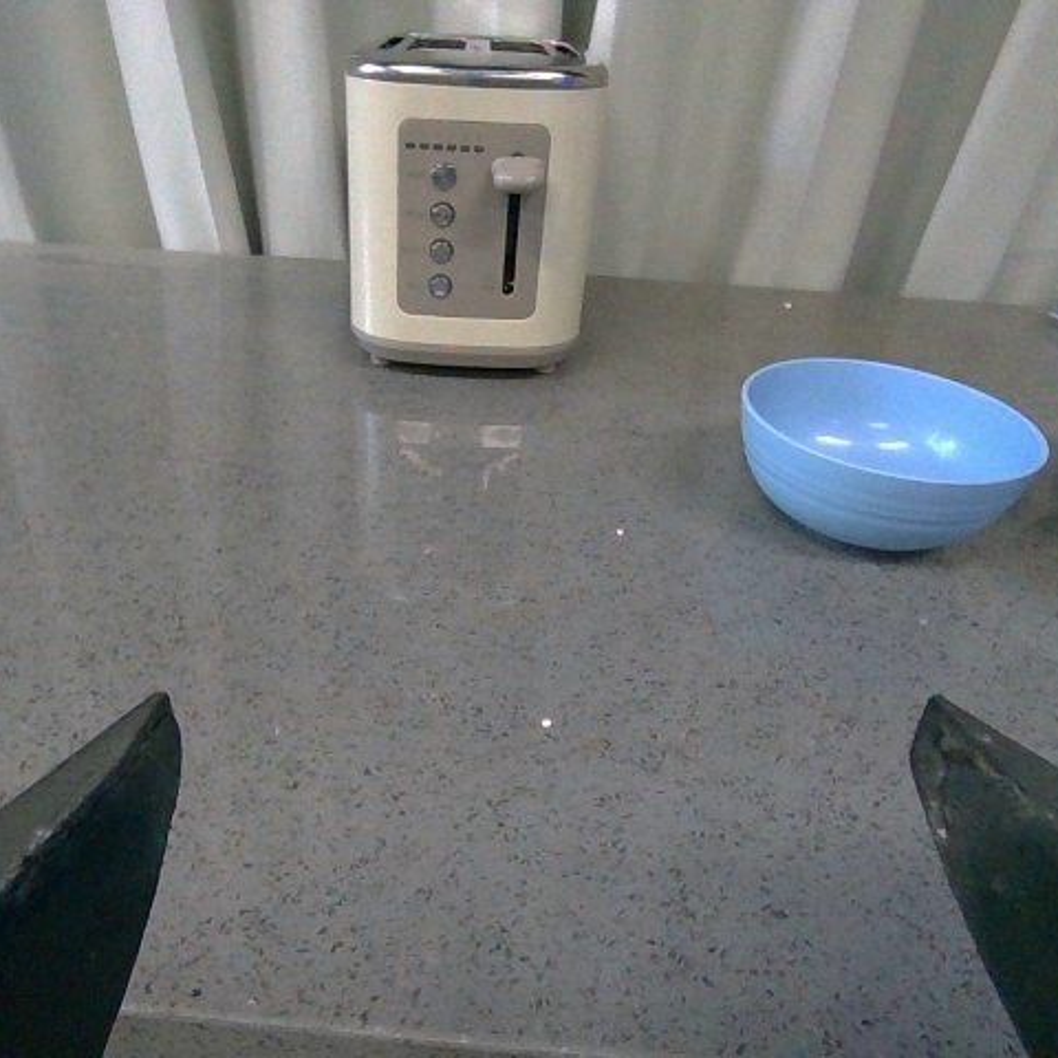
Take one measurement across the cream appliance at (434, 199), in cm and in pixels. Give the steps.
Actual size ≈ 14.6 cm
Opposite edges: (348, 196), (593, 206)
Size in pixels = sqrt((593 - 348)^2 + (206 - 196)^2) = 245 px
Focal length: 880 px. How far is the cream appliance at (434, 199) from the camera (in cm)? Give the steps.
Depth = focal length * actual size / size in pixels = 880 * 14.6 / 245 = 52.4 cm
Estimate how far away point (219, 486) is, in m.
0.452
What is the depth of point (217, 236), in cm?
78.5
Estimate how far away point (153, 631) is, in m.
0.349
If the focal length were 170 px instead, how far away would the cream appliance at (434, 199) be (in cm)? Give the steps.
Depth = focal length * actual size / size in pixels = 170 * 14.6 / 245 = 10.1 cm
